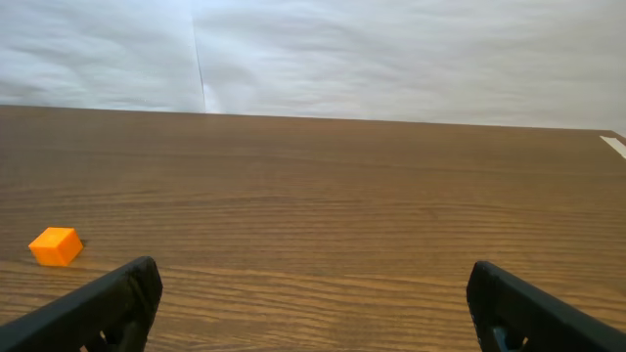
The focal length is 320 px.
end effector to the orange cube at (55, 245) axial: 16 centimetres
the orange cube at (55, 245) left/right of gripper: Left
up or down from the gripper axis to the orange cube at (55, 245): Down
